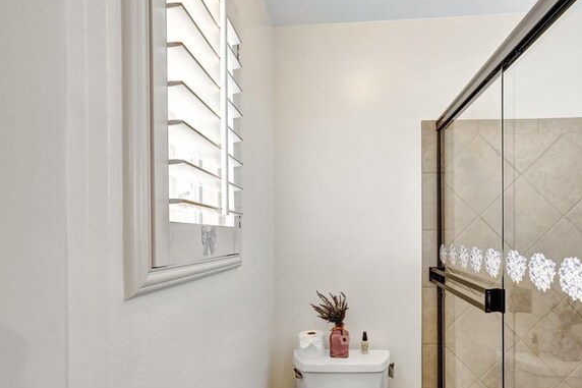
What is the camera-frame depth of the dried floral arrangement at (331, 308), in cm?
197.1
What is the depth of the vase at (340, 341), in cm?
187.2
